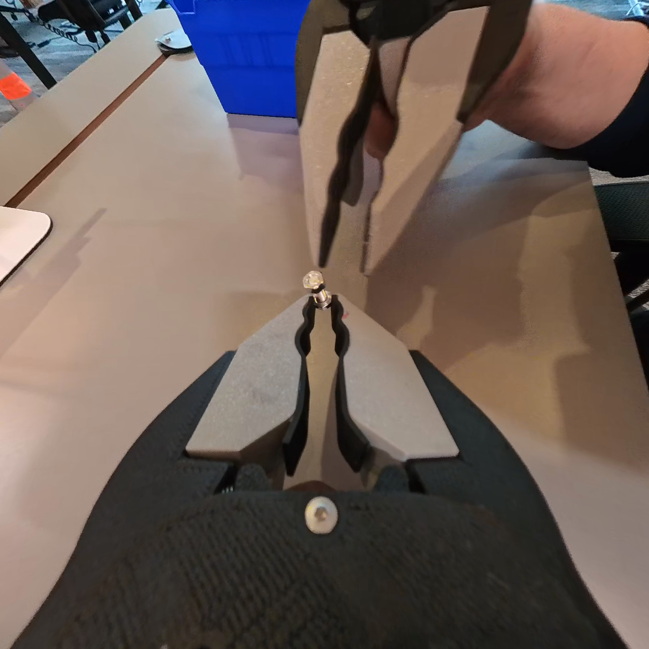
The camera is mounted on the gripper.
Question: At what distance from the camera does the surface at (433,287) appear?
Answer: 0.206 m

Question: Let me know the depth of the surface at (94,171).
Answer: 0.330 m

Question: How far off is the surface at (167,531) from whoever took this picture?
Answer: 0.047 m

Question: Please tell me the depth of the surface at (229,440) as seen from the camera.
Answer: 0.067 m

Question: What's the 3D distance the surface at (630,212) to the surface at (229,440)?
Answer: 0.438 m

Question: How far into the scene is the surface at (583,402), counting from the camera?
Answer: 0.160 m

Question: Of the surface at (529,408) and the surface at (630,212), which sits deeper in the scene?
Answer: the surface at (630,212)

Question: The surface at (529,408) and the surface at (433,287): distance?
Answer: 0.097 m

